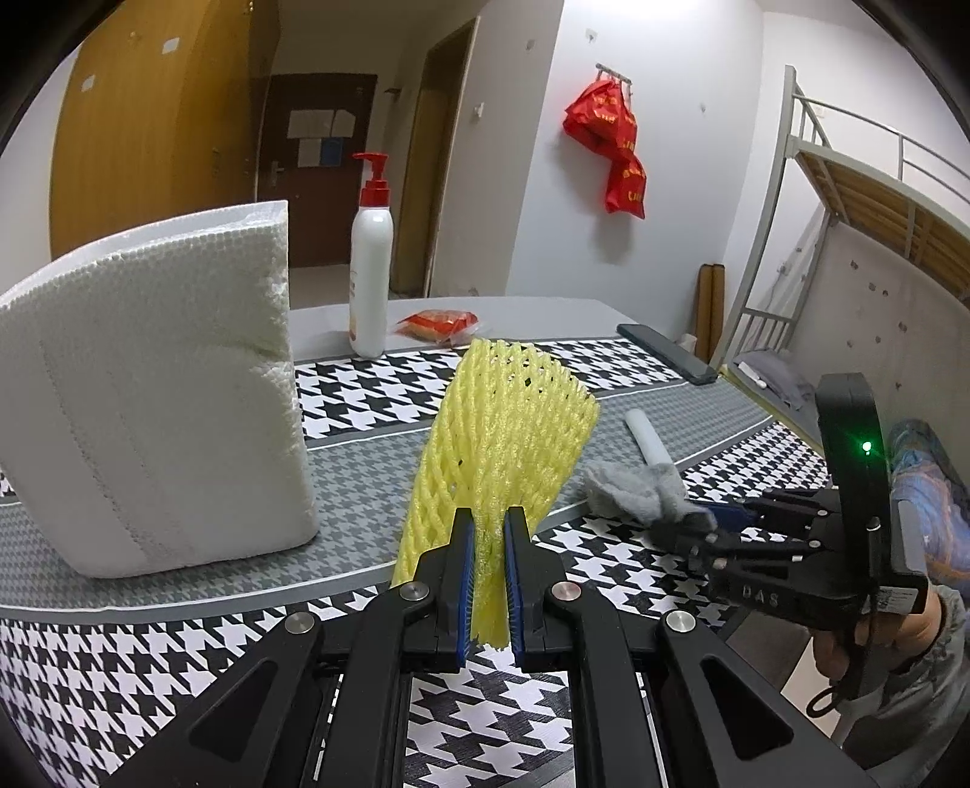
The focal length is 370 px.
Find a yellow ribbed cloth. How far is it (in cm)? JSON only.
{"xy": [513, 425], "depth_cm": 13.3}
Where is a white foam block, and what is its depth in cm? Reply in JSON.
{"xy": [180, 387], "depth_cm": 10.0}
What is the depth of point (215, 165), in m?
1.126
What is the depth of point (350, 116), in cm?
245.5
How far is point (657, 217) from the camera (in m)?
1.518
